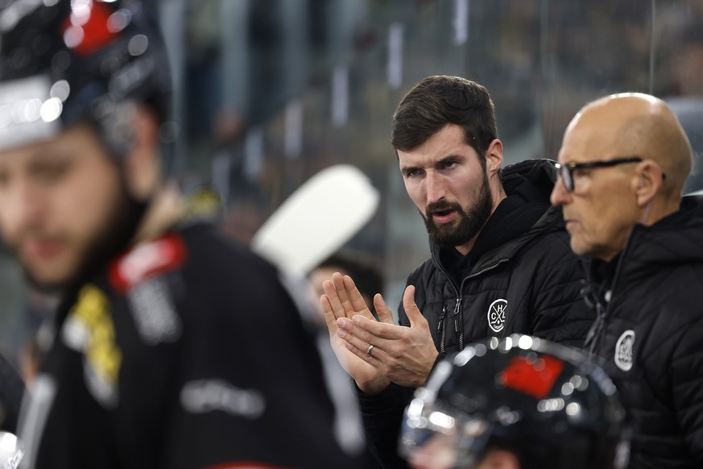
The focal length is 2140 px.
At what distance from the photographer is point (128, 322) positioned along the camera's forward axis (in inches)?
98.8

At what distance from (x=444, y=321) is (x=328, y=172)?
6.55 m

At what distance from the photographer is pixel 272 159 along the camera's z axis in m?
14.8

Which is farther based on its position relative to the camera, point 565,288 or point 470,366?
point 565,288

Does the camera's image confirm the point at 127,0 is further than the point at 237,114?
No

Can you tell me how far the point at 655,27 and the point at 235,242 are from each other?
5706 mm

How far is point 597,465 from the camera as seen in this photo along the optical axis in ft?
11.5

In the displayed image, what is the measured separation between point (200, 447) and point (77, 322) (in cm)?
27

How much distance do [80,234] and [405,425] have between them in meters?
1.25

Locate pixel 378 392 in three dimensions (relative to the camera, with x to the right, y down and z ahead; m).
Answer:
(0.08, 0.45, 6.19)

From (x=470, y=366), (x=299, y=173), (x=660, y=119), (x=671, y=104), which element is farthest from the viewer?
(x=299, y=173)

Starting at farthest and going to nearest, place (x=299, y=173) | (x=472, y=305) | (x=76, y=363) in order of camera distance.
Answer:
(x=299, y=173), (x=472, y=305), (x=76, y=363)

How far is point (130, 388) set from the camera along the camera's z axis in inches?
96.2

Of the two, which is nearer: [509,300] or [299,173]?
[509,300]

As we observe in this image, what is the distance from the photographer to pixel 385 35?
42.6 ft

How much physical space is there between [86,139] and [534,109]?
7091 millimetres

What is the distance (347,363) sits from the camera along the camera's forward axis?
6.30 metres

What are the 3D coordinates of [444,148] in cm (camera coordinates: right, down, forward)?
(29, -26, 656)

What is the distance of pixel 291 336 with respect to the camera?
258 centimetres

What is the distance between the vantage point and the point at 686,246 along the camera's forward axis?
475 cm

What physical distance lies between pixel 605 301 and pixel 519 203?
54.6 inches

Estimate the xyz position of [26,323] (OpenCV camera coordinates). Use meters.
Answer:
(-2.08, 0.57, 13.69)

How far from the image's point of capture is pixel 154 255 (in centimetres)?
262
